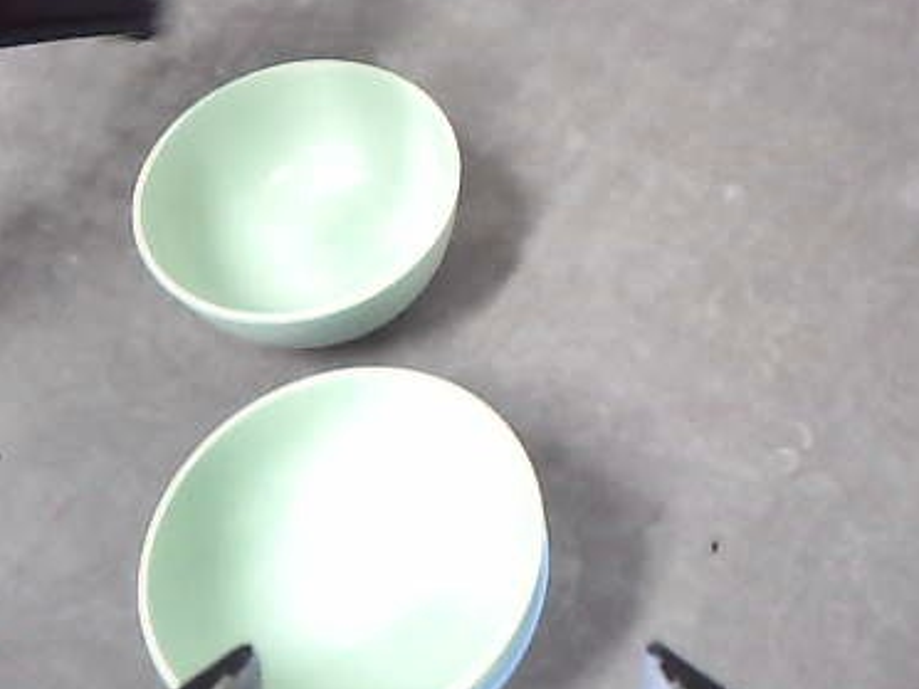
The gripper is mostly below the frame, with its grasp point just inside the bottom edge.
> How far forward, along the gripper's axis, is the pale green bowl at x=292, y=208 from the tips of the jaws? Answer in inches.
Around 15.5 inches forward.
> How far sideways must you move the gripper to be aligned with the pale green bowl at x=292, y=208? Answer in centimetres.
7.1 centimetres left, more or less.
